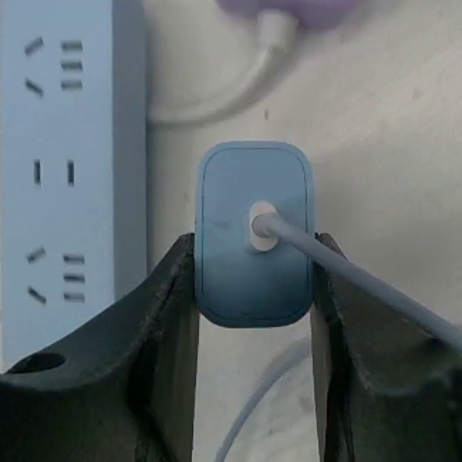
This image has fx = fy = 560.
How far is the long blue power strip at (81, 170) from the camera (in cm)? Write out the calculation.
True size ≈ 4.8 cm
Opposite edges: (0, 170), (145, 170)
Apparent size = 145 − 0 = 145 px
Distance from the camera = focal length × true size / apparent size = 560 × 4.8 / 145 = 18.5 cm
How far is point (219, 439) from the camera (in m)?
0.204
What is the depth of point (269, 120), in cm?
20.8
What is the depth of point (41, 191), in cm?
18.4
